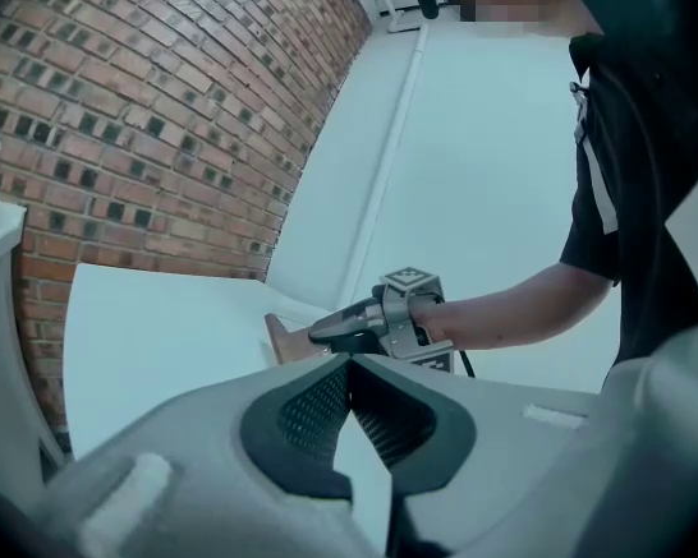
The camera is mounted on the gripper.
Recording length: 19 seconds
Prompt: Which is more close to camera, pixel x=329, y=137 or pixel x=399, y=194?
Response: pixel x=399, y=194

Prompt: Please report the distance between the lens and pixel x=235, y=171.
Response: approx. 52.4 centimeters

Prompt: How far is pixel x=239, y=289 from me, looking through this camera?
Response: approx. 55.5 centimeters

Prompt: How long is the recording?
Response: 19 seconds

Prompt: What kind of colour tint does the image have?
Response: The image has a cool, blue-green tint.

Prompt: Guess how far the spot at x=281, y=336 is from the lens.
Response: approx. 26.7 centimeters

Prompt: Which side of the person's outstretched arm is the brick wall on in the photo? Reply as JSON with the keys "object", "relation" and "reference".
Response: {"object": "brick wall", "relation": "to the left of", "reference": "outstretched arm"}

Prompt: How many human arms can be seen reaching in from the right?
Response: one

